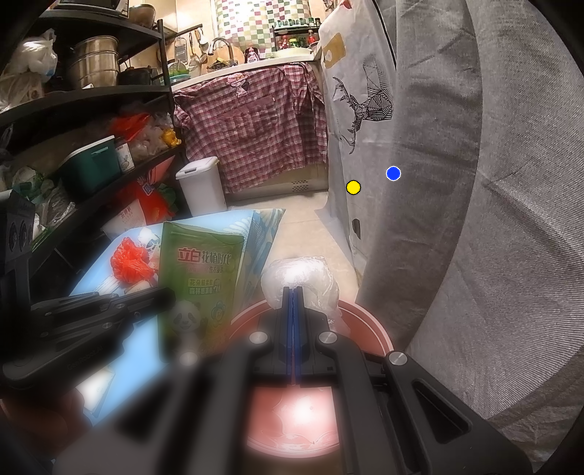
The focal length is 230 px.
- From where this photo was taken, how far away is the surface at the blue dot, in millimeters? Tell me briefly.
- Depth: 246 millimeters.
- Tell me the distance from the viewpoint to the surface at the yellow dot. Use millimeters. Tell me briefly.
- Somewhere near 530 millimeters.
